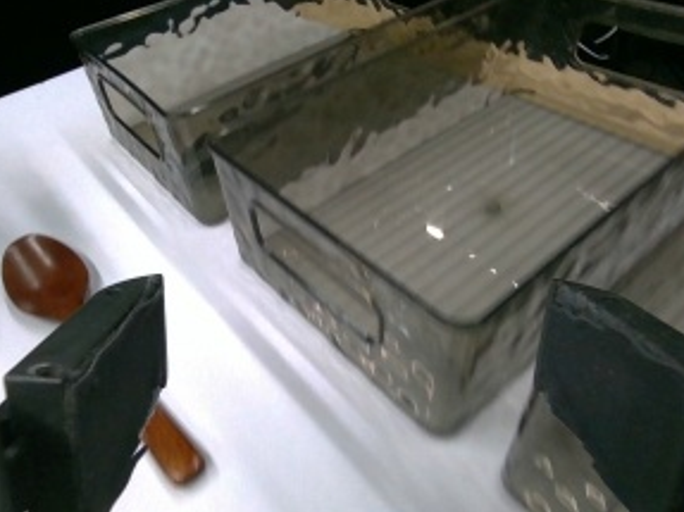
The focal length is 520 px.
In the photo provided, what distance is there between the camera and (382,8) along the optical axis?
0.47 meters

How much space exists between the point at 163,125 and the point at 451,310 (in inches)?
6.89

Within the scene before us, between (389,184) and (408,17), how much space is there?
10.4 cm

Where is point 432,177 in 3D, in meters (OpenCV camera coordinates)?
(0.056, -0.049, 0.329)

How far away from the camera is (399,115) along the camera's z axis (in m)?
0.32

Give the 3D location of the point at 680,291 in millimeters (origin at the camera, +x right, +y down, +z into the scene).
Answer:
(157, 17, 254)

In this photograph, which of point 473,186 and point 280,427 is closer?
point 280,427

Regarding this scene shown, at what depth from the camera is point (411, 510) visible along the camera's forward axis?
189mm

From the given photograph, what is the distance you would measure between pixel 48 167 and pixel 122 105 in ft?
0.32

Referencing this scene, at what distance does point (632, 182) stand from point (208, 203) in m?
0.25

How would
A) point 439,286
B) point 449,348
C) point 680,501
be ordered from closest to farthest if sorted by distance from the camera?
point 680,501, point 449,348, point 439,286

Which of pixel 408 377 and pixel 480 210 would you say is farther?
pixel 480 210

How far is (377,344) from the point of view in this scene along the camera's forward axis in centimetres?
20.3

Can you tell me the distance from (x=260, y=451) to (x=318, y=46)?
377 mm

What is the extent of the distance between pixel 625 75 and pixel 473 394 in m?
0.25

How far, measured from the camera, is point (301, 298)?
24.2 cm

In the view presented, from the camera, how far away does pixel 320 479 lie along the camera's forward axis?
198 mm

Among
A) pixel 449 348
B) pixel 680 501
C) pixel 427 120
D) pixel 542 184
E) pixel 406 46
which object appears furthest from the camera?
pixel 427 120

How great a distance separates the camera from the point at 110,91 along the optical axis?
0.32 meters

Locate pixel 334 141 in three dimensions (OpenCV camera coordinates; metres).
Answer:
(-0.005, -0.065, 0.298)

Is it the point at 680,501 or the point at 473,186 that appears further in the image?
the point at 473,186

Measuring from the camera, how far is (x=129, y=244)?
30.3 cm

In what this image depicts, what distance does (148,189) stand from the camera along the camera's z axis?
0.34m
